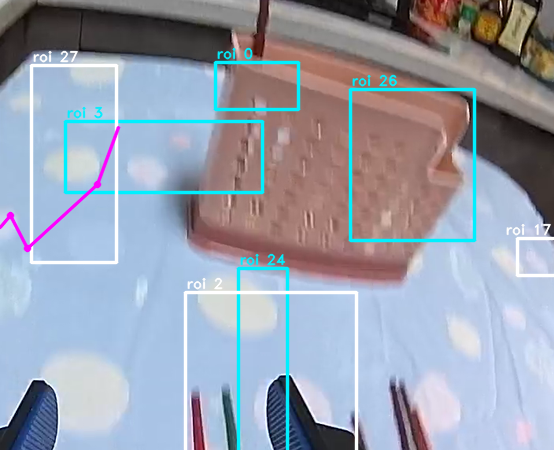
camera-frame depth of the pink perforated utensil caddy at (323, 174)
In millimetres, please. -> 311
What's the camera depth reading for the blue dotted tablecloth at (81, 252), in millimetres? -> 303
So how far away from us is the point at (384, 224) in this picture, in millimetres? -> 349
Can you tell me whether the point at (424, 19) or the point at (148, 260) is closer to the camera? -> point at (148, 260)
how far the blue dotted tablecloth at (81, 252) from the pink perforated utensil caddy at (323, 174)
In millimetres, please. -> 168
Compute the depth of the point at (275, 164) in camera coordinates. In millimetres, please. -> 305
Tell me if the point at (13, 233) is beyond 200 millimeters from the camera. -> yes
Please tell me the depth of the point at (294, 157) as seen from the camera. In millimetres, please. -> 303
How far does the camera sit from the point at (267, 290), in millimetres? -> 336
